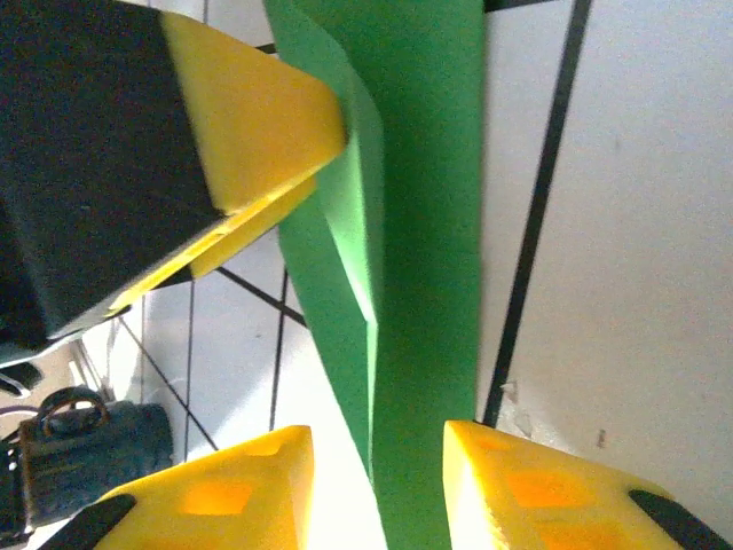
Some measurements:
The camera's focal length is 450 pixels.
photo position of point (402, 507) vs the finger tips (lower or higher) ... Lower
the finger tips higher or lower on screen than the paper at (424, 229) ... Lower
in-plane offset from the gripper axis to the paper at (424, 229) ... Right: 1.3 cm / up: 3.0 cm
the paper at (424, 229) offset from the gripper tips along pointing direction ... 4.7 cm
